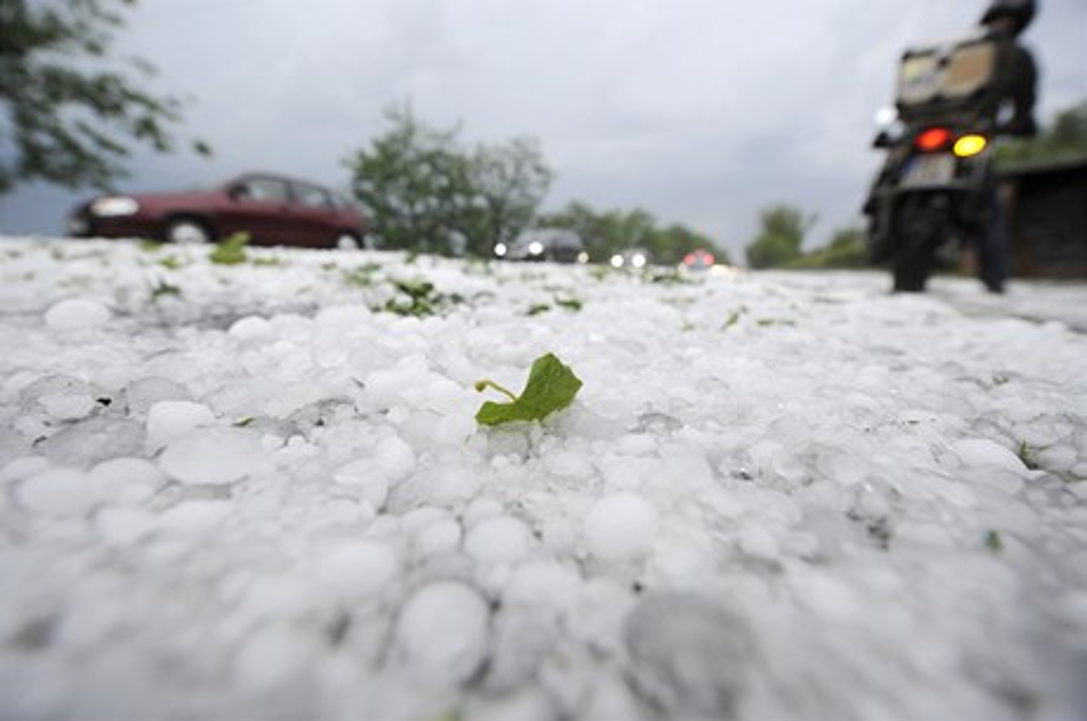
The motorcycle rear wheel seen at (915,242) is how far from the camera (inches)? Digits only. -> 121.8
